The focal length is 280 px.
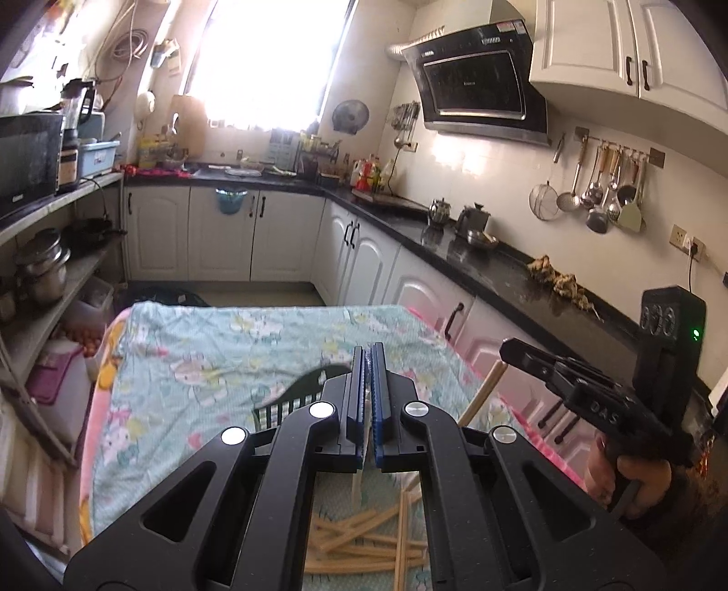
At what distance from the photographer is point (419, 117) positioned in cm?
171.1

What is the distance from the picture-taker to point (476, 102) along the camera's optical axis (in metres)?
1.11

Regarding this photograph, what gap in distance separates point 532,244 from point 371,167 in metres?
1.23

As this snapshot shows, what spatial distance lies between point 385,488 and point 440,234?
1013 mm

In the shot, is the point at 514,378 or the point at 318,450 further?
the point at 514,378

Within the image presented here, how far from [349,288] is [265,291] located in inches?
26.18

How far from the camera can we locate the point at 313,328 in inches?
24.88

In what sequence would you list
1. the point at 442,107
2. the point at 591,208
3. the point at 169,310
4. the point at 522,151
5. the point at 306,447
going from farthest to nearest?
the point at 442,107 → the point at 522,151 → the point at 591,208 → the point at 169,310 → the point at 306,447

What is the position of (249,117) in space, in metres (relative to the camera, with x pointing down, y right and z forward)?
(-1.290, -0.850, 1.684)

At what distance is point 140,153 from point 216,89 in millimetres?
718

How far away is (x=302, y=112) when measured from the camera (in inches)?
72.65

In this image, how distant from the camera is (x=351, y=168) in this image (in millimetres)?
2055

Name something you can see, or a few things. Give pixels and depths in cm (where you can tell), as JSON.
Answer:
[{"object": "black counter", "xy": [500, 272]}, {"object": "dark green perforated basket", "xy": [291, 400], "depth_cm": 29.4}, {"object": "cloth-covered table", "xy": [205, 363], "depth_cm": 43.9}]

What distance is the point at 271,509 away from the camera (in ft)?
0.14

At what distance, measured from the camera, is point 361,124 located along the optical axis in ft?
6.52

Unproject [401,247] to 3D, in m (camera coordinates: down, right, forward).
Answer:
(-0.155, 0.140, 1.031)

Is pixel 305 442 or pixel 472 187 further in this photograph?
pixel 472 187

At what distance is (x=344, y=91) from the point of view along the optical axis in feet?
5.96
